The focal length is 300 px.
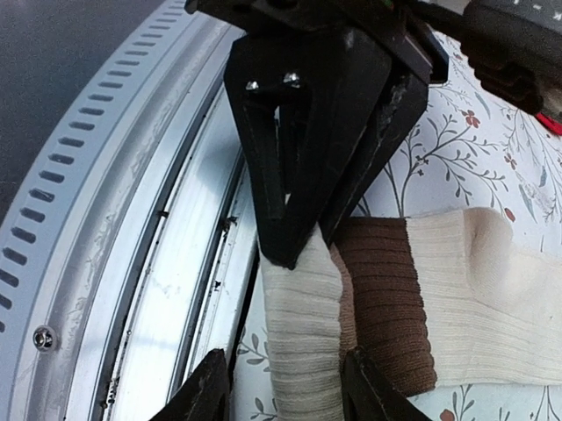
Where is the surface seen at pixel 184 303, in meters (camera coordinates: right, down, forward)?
(-0.038, 0.038, 0.110)

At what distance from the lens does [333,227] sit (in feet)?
0.34

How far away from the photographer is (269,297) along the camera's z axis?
0.10 m

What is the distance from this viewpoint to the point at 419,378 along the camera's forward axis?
3.65 inches

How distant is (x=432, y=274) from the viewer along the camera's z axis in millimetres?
125

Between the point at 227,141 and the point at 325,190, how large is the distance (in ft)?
0.24

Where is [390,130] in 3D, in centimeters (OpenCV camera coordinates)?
(3.6, -2.6, 9.4)

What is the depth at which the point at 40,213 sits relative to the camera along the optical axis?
0.11m

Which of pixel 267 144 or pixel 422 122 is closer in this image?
pixel 267 144

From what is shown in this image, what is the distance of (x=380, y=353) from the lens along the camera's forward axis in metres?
0.10

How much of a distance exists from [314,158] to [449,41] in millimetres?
288

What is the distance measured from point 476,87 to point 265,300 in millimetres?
261

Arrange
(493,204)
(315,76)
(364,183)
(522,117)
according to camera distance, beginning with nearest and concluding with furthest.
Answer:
(315,76) → (364,183) → (493,204) → (522,117)

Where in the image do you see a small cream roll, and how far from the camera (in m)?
[303,325], 0.093 m

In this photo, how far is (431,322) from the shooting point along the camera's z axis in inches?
4.53

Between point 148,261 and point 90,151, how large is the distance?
0.07m

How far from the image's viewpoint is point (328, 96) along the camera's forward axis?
76 millimetres

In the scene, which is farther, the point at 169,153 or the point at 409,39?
the point at 169,153
